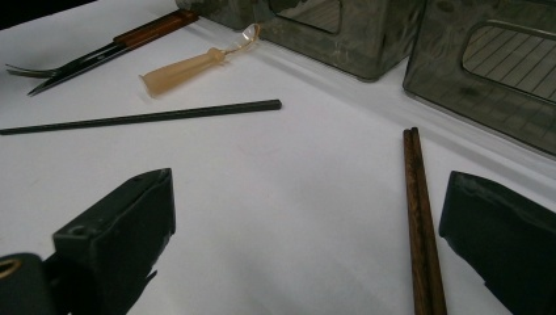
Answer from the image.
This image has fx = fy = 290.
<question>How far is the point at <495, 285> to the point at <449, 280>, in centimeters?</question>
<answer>6.5 cm</answer>
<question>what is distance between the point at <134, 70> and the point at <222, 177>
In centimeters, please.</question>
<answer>19.1 cm</answer>
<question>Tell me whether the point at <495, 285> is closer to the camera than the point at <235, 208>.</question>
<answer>Yes</answer>
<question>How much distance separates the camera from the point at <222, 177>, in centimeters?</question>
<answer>18.2 cm</answer>
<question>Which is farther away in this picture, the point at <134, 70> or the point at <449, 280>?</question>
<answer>The point at <134, 70></answer>
